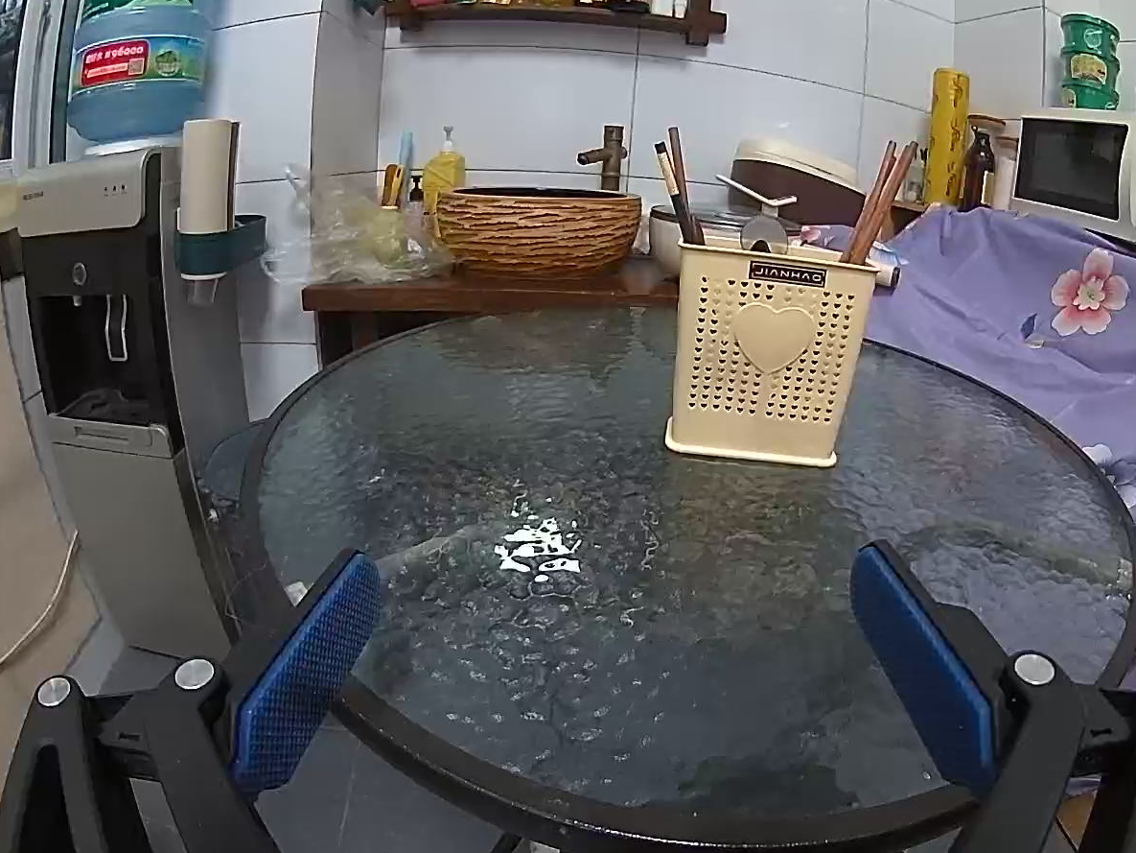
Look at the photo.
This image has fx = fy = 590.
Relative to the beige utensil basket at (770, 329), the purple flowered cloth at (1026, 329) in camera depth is farther.
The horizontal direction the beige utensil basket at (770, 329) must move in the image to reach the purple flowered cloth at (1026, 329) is right.
